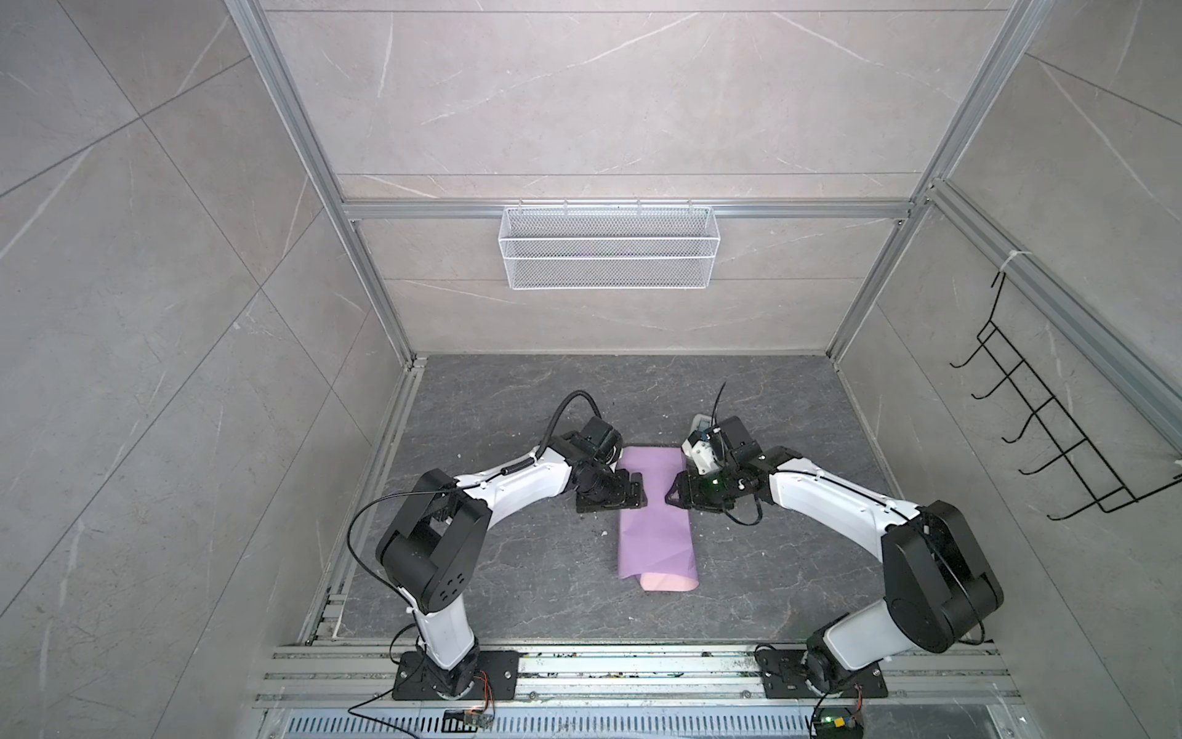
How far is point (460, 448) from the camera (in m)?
1.043
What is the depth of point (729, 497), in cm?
75.8
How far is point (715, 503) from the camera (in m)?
0.788
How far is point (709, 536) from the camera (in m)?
0.910
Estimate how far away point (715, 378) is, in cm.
118.2
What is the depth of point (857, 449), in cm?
104.7
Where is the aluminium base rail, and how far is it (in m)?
(722, 683), 0.746 m
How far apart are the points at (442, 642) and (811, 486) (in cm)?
52.2
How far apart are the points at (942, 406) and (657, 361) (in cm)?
63.2
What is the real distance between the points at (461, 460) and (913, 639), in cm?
85.7
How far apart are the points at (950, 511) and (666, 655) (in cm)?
52.1
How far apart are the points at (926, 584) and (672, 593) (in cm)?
48.0
